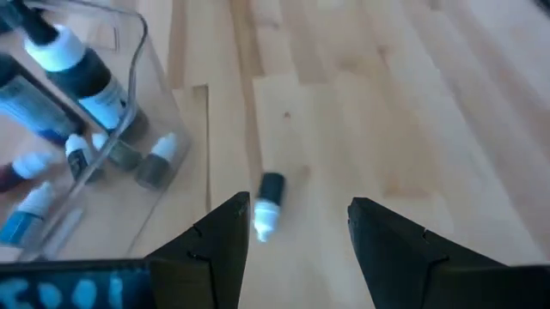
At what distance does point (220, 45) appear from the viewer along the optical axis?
304 mm

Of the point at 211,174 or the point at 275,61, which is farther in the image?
the point at 275,61

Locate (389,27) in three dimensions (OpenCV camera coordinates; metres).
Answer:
(0.121, -0.140, 0.299)

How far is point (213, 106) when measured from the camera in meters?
0.264

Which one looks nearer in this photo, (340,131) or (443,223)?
(443,223)

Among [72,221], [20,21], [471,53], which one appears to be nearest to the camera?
[20,21]

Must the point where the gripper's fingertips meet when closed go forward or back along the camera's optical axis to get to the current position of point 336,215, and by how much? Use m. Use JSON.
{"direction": "forward", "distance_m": 0.096}

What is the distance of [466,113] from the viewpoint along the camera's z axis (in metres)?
0.240

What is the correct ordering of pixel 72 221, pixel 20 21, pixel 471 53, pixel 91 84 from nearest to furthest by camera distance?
pixel 20 21 < pixel 91 84 < pixel 72 221 < pixel 471 53

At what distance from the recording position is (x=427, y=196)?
0.682ft

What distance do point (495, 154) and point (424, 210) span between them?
0.080 meters

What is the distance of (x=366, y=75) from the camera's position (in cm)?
26.9

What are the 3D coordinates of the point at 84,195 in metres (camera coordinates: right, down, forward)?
(-0.159, 0.031, 0.227)

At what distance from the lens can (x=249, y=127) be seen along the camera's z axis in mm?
249

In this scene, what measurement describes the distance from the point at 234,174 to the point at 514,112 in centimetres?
24.5

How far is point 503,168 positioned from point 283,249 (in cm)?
18.1

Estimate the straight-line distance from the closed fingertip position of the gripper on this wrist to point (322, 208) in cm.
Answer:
10.4

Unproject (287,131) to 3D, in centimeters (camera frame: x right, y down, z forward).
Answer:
(0.9, -2.3, 24.4)

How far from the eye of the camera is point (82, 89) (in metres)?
0.190

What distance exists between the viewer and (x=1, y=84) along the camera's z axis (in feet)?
0.629

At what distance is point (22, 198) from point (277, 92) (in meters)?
0.235

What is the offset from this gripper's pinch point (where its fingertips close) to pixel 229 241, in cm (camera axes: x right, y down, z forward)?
(-2.2, 0.2, -3.9)

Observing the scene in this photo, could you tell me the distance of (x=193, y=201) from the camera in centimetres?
21.9

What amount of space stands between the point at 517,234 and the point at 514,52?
18.7 centimetres

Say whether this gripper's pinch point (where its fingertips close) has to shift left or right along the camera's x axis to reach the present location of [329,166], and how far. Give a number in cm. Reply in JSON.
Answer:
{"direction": "right", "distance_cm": 3.2}

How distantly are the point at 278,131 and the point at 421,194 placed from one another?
12.5 centimetres

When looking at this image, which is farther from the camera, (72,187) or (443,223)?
(72,187)
